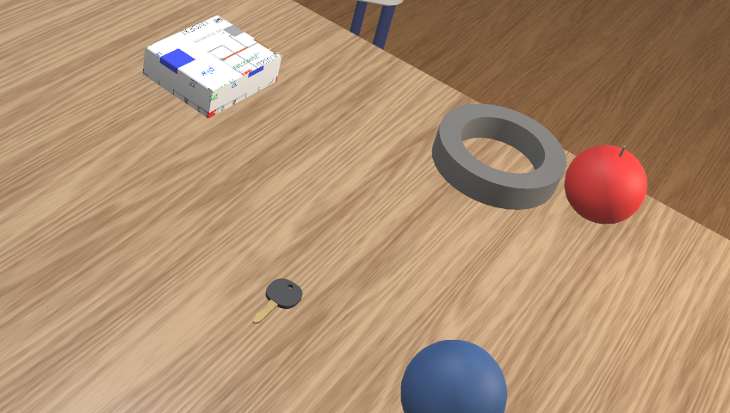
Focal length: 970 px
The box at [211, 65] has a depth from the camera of 816 mm.
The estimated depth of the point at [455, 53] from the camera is 2772 mm.
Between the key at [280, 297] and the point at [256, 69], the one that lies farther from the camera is the point at [256, 69].
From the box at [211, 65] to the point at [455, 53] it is 2020 mm.
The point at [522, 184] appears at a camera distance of 799 mm.
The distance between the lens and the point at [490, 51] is 2827 mm.
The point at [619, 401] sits 679 mm from the camera.
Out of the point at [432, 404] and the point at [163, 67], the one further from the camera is the point at [163, 67].
